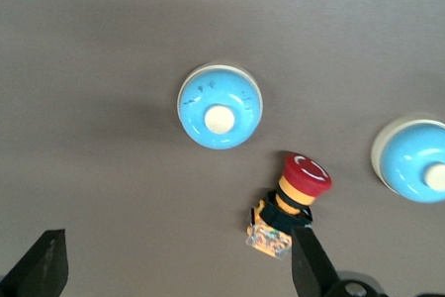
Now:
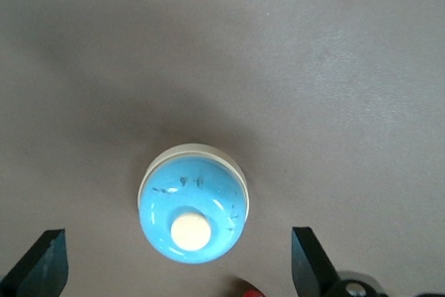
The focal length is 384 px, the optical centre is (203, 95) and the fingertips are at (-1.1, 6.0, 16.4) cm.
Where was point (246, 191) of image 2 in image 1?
[252, 80]
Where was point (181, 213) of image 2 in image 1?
[208, 110]
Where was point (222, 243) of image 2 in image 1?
[248, 120]
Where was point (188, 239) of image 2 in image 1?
[220, 125]
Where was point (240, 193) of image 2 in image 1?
[245, 81]
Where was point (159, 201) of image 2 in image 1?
[191, 109]
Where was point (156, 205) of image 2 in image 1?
[190, 113]
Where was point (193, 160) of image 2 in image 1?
[204, 74]
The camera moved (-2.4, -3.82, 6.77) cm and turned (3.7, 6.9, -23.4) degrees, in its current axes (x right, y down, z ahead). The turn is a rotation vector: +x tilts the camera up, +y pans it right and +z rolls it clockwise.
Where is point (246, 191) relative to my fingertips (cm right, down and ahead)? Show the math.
In image 1: (252, 80)
Lens distortion: small
Corrected for the turn = (252, 80) rotated by (-3.7, -6.9, 23.4) degrees = (204, 115)
Shift in y = 115 - 191 = -76 px
Pixels from centre = 115 - 95 = 20 px
Depth = (focal length · move down - pixels from centre · move ahead) / shift = (384 · (-3.82) - 20 · 6.77) / (-76) = (-1466.88 - 135.4) / (-76) = -1602.28 / (-76) = 21.1 cm
Right of the camera = (x - centre x) · depth / focal length = (246 - 203) · 21.1 / 384 = 2.4 cm
Down from the camera = (y - centre y) · depth / focal length = (191 - 95) · 21.1 / 384 = 5.3 cm
Offset = (right, down, depth) - fingertips = (2.4, 5.3, 21.1) - (-1.1, 6.0, 16.4) = (3.5, -0.7, 4.7) cm
Would the fingertips close on that exact spot? no
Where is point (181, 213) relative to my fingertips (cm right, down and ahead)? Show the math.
In image 1: (208, 110)
Lens distortion: small
Corrected for the turn = (208, 110) rotated by (-3.7, -6.9, 23.4) degrees = (151, 126)
Shift in y = 126 - 213 = -87 px
Pixels from centre = 126 - 95 = 31 px
Depth = (focal length · move down - pixels from centre · move ahead) / shift = (384 · (-3.82) - 31 · 6.77) / (-87) = (-1466.88 - 209.87) / (-87) = -1676.75 / (-87) = 19.3 cm
Right of the camera = (x - centre x) · depth / focal length = (181 - 203) · 19.3 / 384 = -1.1 cm
Down from the camera = (y - centre y) · depth / focal length = (213 - 95) · 19.3 / 384 = 5.9 cm
Offset = (right, down, depth) - fingertips = (-1.1, 5.9, 19.3) - (-1.1, 6.0, 16.4) = (0.0, -0.1, 2.9) cm
Would the fingertips close on that exact spot? no
